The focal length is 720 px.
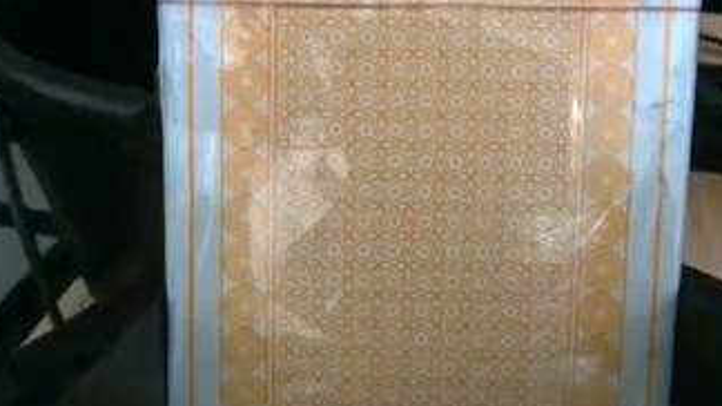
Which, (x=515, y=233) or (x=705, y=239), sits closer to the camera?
(x=515, y=233)

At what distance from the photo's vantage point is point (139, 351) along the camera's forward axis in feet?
0.269

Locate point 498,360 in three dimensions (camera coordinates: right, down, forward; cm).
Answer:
(1.7, 1.9, 9.0)

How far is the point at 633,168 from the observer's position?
0.086 m

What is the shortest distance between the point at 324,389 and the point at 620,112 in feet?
0.160

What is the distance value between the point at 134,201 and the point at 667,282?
0.105m

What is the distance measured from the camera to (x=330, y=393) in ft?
0.296

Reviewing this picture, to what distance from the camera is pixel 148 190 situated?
0.145 m

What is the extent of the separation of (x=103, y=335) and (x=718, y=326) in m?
0.071

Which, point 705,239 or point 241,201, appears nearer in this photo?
point 241,201

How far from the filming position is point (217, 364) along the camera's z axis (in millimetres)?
90

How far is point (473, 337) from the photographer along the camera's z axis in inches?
3.54

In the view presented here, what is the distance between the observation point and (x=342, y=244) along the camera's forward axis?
0.088m

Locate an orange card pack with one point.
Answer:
[422,204]

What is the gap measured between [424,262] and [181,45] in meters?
0.039

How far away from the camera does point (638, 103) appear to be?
0.085m

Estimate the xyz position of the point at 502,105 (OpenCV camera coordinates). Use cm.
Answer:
(1.7, -1.2, 8.6)
